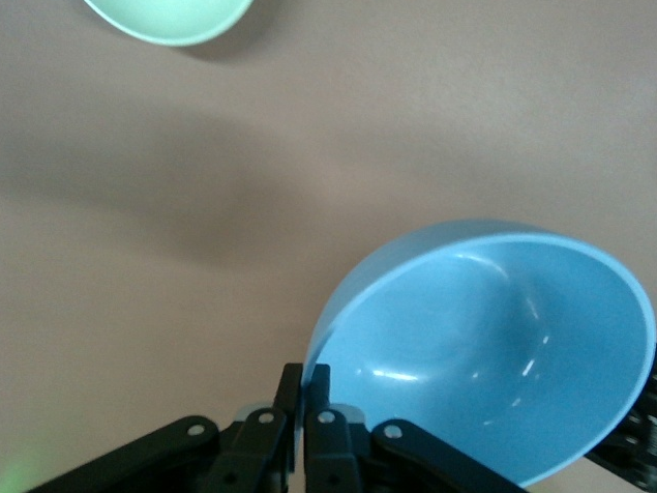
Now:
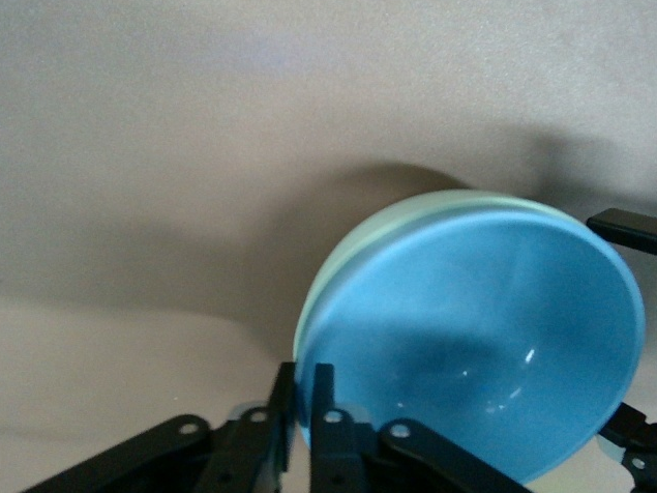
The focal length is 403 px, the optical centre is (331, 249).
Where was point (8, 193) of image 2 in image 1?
[240, 299]
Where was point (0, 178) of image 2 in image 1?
[238, 294]
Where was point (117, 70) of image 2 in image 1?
[293, 254]
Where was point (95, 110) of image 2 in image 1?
[282, 268]
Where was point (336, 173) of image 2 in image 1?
hidden
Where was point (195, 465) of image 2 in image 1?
on the gripper
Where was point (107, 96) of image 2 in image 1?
[287, 263]
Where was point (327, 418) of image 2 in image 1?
on the gripper
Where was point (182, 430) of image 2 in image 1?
on the gripper
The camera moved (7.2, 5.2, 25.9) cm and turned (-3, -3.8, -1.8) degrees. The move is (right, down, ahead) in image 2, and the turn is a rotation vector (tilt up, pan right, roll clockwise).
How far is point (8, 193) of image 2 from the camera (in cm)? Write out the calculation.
Same point in image 1: (240, 299)
Lens distortion: small
Corrected for the turn = (240, 299) rotated by (3, 3.8, 1.8) degrees = (267, 275)
Parallax in x = 267 − 8 = 259 px
Pixels from centre = 267 − 331 = -64 px
Depth = (focal length × move right − pixels from centre × move ahead) / parallax = (403 × 7.2 − (-64) × 25.9) / 259 = (2901.6 − (-1657.6)) / 259 = 4559.2 / 259 = 17.6 cm
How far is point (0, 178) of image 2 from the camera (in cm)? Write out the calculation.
Same point in image 1: (238, 294)
Lens distortion: small
Corrected for the turn = (238, 294) rotated by (3, 3.8, 1.8) degrees = (265, 270)
Parallax in x = 265 − 0 = 265 px
Pixels from centre = 265 − 331 = -66 px
Depth = (focal length × move right − pixels from centre × move ahead) / parallax = (403 × 7.2 − (-66) × 25.9) / 265 = (2901.6 − (-1709.4)) / 265 = 4611 / 265 = 17.4 cm
